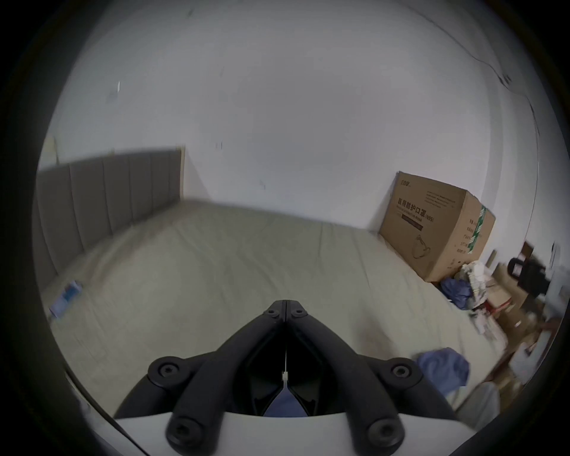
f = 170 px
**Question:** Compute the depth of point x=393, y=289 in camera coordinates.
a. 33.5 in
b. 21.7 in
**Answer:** b. 21.7 in

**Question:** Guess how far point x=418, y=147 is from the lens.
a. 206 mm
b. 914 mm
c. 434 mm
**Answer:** b. 914 mm

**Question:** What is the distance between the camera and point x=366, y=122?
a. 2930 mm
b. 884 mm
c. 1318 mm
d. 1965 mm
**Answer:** b. 884 mm

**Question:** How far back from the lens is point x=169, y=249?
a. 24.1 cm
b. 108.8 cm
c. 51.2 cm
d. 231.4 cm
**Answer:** c. 51.2 cm

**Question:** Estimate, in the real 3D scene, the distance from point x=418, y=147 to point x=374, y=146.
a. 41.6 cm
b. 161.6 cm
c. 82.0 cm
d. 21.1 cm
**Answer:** a. 41.6 cm

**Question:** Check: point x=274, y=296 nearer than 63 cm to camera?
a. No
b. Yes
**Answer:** b. Yes

